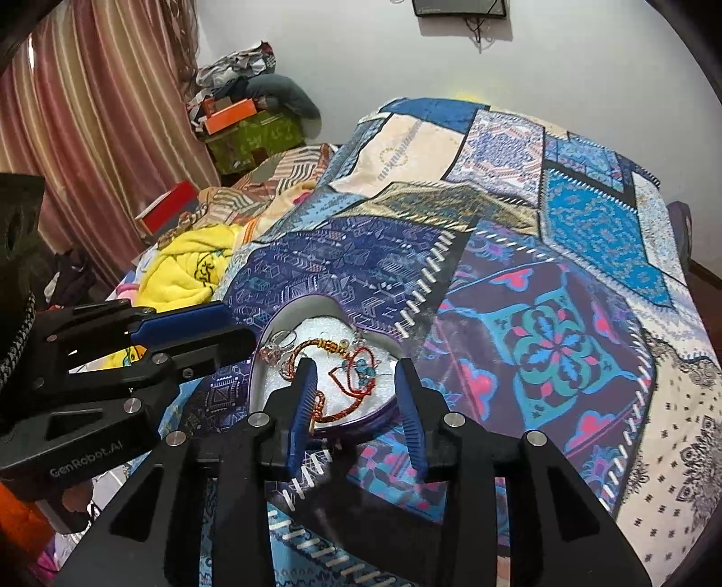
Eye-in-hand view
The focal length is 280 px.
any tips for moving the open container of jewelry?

grip it gently by the sides and keep it level so the jewelry doesn't spill out.

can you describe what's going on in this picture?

a gripper is reaching over a bed covered with a colorful patchwork-print spread, with an open container of jewelry between its fingers. there's a second gripper on the left, along with a yellow cloth and other piled-up fabrics. a striped curtain and a plain pale wall are in the background.

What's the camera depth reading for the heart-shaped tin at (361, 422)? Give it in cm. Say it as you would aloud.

fourteen centimetres

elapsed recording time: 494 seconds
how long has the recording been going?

494 seconds

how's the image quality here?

it's evenly lit and mostly clear, though fine details look a bit soft.

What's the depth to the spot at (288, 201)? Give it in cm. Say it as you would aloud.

fifty-three centimetres

